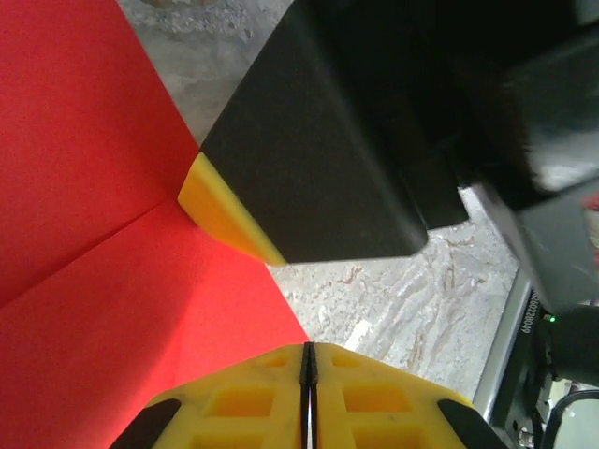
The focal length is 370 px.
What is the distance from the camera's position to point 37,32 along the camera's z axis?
94 mm

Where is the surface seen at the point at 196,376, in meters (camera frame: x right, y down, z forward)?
(-0.035, 0.050, 0.120)

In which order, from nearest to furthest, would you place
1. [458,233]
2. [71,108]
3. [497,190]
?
[497,190] → [71,108] → [458,233]

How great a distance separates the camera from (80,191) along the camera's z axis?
0.099m

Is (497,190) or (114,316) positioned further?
(114,316)

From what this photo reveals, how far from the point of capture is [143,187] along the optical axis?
0.362 feet

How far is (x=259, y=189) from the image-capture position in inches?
3.28

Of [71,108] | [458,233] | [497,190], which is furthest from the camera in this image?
[458,233]

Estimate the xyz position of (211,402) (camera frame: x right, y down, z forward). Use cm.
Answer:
(-1.6, 3.0, 6.2)

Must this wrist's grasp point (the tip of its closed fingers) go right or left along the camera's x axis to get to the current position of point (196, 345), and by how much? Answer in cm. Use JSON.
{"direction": "left", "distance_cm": 3.7}

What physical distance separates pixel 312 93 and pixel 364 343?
0.443ft

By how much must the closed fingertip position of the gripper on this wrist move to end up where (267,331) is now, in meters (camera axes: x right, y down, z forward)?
(-0.015, 0.005, 0.045)

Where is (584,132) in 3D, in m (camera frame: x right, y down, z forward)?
(0.035, -0.012, 0.046)

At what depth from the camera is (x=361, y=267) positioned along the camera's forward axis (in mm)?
173

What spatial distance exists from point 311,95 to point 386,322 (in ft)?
0.465

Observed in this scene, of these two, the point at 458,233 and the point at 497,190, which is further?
the point at 458,233

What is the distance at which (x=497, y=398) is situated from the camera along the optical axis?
0.264m

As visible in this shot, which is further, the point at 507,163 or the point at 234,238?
the point at 234,238

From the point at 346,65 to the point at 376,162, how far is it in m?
0.020

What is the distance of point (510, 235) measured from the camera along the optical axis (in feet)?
0.213

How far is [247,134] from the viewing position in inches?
3.01

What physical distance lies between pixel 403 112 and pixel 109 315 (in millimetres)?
94

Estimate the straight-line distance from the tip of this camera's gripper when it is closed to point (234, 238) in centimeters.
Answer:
3.8

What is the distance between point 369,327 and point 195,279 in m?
0.093

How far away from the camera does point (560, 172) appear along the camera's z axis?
1.94 inches

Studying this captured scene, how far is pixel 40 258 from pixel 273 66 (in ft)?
0.252

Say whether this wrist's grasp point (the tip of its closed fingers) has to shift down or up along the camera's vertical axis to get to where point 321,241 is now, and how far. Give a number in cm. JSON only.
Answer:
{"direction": "up", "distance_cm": 3.1}
